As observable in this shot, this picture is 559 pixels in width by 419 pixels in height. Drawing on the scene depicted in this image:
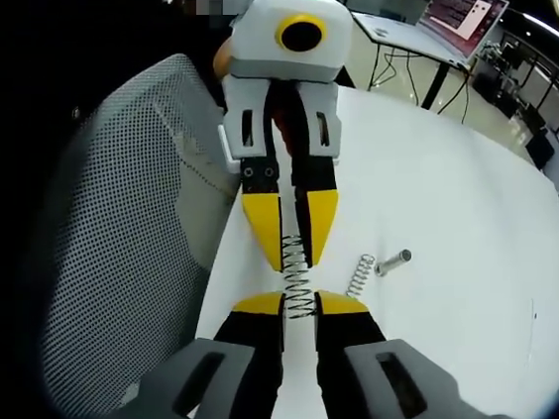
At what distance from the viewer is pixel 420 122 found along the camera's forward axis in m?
0.34

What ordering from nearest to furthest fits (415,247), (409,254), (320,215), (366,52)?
1. (320,215)
2. (409,254)
3. (415,247)
4. (366,52)

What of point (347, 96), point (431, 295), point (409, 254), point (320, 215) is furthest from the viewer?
point (347, 96)

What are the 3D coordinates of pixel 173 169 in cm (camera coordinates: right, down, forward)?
(-10.9, -4.0, 19.4)

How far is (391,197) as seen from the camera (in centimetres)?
25.5

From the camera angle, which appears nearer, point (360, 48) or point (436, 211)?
point (436, 211)

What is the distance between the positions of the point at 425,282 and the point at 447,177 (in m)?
0.20

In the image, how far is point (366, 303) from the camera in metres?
0.19

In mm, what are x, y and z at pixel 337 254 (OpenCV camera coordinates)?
(63, 49, 221)

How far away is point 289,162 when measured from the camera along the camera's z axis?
0.941ft

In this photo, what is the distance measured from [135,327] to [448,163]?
0.52m

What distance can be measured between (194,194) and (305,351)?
7.98 inches

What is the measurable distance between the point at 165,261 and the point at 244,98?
0.17m

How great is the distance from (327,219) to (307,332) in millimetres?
128

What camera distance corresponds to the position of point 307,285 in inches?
8.06

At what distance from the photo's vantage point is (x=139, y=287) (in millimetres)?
160

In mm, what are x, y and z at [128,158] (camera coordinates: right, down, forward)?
(-135, -43, 147)

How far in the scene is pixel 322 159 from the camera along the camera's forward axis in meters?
0.13

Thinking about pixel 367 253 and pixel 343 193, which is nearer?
pixel 367 253

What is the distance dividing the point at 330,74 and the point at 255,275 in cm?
19.5

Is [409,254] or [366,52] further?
[366,52]

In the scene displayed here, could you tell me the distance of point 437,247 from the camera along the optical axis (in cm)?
21.7

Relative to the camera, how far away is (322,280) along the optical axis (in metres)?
0.21
